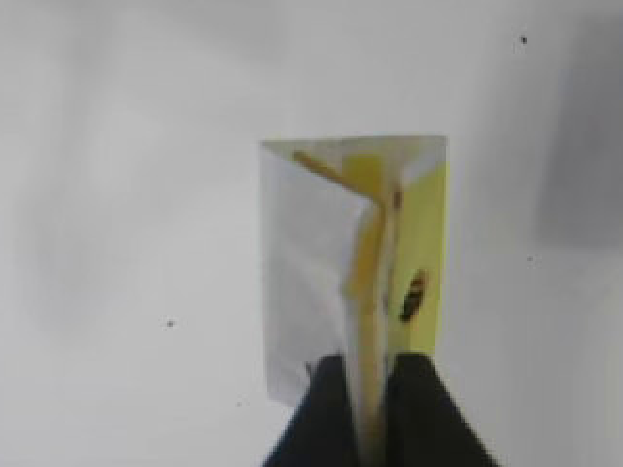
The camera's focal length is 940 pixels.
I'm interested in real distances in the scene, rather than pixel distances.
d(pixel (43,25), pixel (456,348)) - 9.6 cm
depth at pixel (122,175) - 18.0 cm
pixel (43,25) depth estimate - 17.5 cm
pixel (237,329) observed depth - 18.3 cm
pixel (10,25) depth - 17.7 cm
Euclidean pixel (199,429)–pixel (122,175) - 5.2 cm
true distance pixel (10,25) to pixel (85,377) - 6.9 cm
